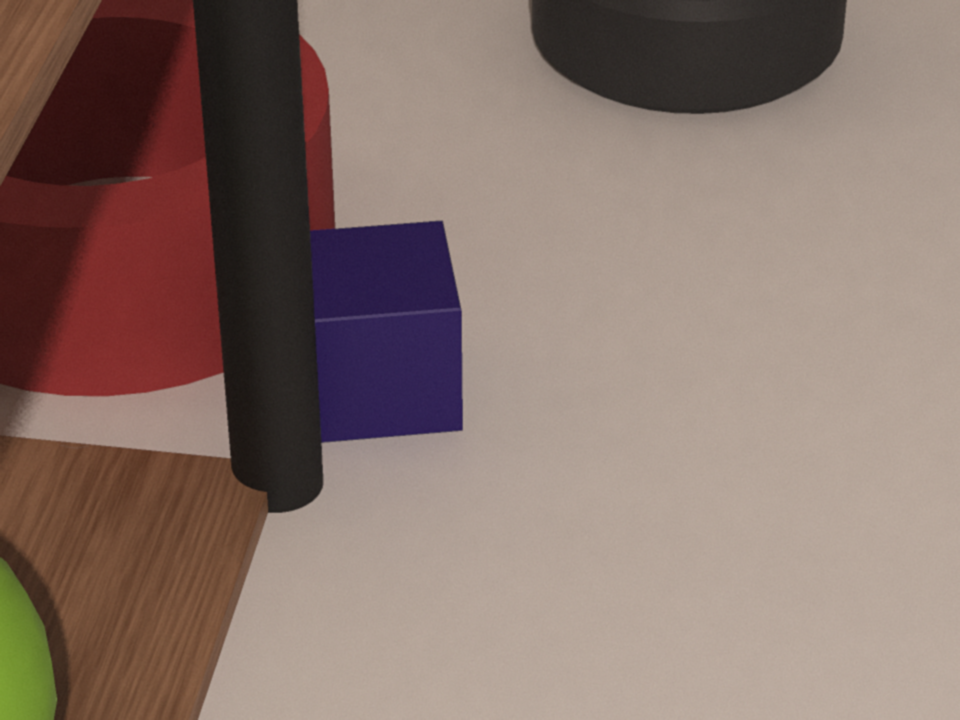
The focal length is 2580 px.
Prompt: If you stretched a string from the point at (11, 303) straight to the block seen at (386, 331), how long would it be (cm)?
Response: 8.8 cm

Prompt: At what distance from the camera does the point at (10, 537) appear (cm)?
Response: 55.6 cm

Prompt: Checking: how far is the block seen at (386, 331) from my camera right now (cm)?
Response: 57.3 cm

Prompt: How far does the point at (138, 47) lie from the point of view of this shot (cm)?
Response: 65.3 cm

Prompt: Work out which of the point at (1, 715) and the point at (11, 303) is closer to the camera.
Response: the point at (1, 715)

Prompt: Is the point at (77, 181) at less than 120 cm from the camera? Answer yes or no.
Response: yes

